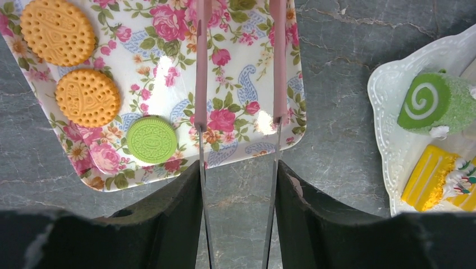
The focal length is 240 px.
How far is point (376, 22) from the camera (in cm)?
22.0
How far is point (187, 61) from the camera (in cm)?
20.5
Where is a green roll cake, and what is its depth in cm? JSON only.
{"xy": [429, 103], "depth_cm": 22.0}
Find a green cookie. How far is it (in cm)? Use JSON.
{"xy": [151, 139], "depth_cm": 21.8}
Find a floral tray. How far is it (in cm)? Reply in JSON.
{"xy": [247, 33], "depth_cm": 20.5}
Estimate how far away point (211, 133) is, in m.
0.232
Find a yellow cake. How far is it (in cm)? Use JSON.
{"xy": [440, 179], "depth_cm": 25.1}
